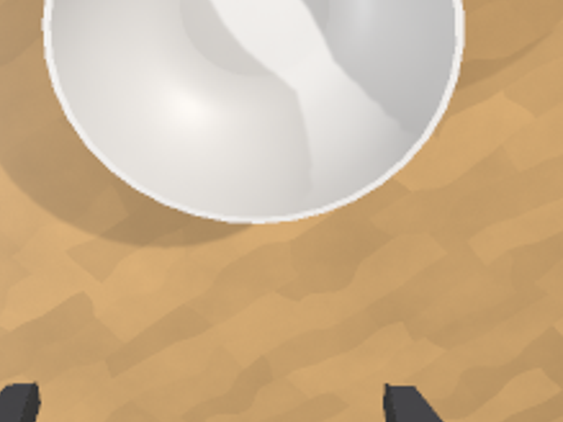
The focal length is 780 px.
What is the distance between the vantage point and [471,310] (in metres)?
0.439

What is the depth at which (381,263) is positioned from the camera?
42.1cm

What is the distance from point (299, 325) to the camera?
445 mm

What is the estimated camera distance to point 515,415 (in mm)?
485

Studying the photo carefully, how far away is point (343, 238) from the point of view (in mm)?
412

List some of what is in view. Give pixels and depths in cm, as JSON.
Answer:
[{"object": "bowl", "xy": [253, 27], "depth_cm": 34.1}]

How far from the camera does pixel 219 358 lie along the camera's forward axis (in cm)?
45.9

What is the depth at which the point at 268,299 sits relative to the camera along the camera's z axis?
43.5 cm

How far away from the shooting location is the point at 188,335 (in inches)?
17.70

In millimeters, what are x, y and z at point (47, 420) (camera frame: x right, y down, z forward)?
(-141, 125, 488)

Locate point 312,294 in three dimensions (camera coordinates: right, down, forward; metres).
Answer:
(0.016, 0.044, 0.433)
